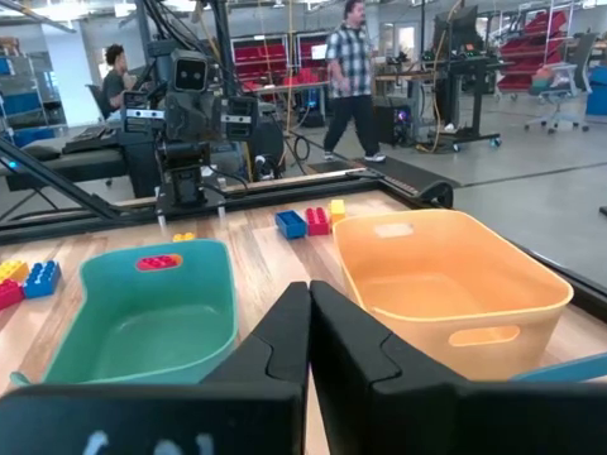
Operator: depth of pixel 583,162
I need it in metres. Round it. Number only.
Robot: 3.87
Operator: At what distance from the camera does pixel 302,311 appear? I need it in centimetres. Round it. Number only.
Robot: 8
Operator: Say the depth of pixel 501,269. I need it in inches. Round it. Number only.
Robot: 15
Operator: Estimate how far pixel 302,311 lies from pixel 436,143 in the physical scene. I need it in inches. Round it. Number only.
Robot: 194
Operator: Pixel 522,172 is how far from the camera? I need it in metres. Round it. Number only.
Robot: 3.72
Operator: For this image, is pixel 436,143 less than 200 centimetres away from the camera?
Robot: nope
